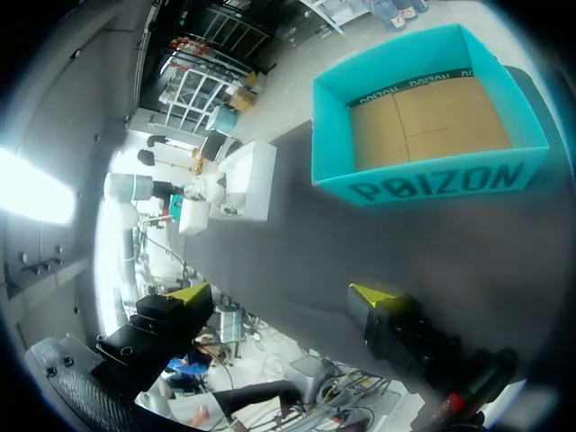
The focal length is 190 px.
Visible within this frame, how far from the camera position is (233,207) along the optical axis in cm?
73.6

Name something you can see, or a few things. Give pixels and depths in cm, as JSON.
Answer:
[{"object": "teal box", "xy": [432, 184], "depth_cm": 22.0}]

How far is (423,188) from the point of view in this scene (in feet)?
0.794

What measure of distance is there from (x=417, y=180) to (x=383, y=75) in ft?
0.934

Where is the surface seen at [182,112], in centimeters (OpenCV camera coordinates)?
(-261.2, -272.7, 394.1)

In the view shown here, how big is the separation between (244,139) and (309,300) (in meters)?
2.982

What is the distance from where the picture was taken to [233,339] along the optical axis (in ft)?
6.223

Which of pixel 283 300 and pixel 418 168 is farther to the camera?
pixel 283 300

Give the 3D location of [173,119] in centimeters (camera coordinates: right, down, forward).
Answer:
(-292.2, -262.9, 401.0)

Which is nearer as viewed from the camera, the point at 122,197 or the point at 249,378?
the point at 122,197

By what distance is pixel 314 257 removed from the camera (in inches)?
19.06

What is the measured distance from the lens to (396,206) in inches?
13.24

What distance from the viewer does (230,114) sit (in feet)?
11.108

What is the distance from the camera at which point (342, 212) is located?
0.441 metres

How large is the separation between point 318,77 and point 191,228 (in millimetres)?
1214

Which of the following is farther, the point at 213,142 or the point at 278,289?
the point at 213,142

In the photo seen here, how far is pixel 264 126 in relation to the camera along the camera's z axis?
2.495 meters

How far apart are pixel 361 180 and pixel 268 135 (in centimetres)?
232.6
